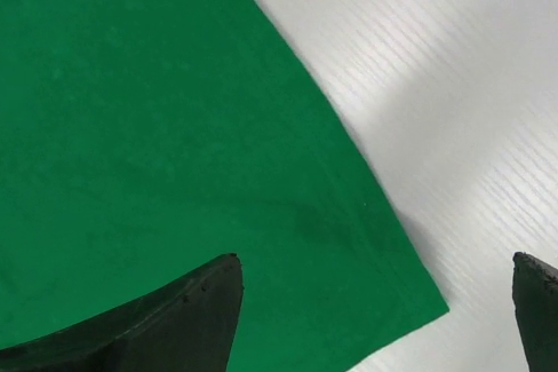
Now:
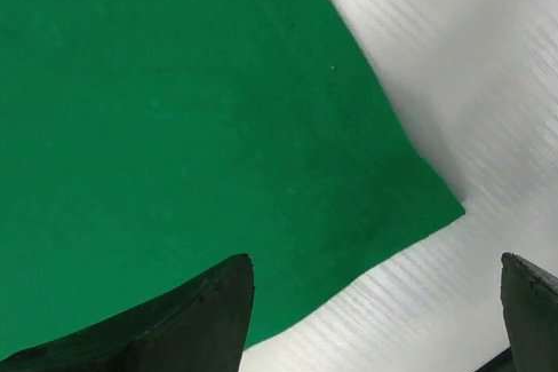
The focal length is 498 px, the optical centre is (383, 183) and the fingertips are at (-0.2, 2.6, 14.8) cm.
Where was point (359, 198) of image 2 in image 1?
[375, 296]
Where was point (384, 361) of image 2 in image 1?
out of view
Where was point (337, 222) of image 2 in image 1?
[357, 314]
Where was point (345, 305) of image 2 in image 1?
out of view
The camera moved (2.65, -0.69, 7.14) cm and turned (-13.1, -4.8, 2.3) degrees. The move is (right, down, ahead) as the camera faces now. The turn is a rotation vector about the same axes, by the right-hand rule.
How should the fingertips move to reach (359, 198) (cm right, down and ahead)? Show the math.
Same point in image 1: (375, 296)
Lens distortion: small
Without the rotation = (375, 296) rotated by (13.1, 4.8, -2.3) degrees = (419, 180)
Disparity in x = 419 − 359 = 60 px
Pixels from centre = 419 − 383 = 36 px
Depth = (focal length × move right − pixels from centre × move ahead) / disparity = (498 × 2.65 − 36 × 7.14) / 60 = (1319.7 − 257.04) / 60 = 1062.66 / 60 = 17.7 cm
Right of the camera = (x − centre x) × depth / focal length = (359 − 383) × 17.7 / 498 = -0.9 cm
Down from the camera = (y − centre y) × depth / focal length = (198 − 183) × 17.7 / 498 = 0.5 cm
From the fingertips = (right, down, depth) − fingertips = (-0.9, 0.5, 17.7) − (-0.2, 2.6, 14.8) = (-0.7, -2.1, 2.9) cm
Is that point where the fingertips would close? no
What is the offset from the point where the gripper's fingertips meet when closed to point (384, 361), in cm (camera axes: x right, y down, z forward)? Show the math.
Same point in image 1: out of view, so can't triangulate
Estimated depth ≈ 20.2 cm
Right of the camera = (x − centre x) × depth / focal length = (384 − 383) × 20.2 / 498 = 0.0 cm
Down from the camera = (y − centre y) × depth / focal length = (361 − 183) × 20.2 / 498 = 7.2 cm
From the fingertips = (right, down, depth) − fingertips = (0.0, 7.2, 20.2) − (-0.2, 2.6, 14.8) = (0.2, 4.6, 5.4) cm
Is that point where the fingertips would close? no
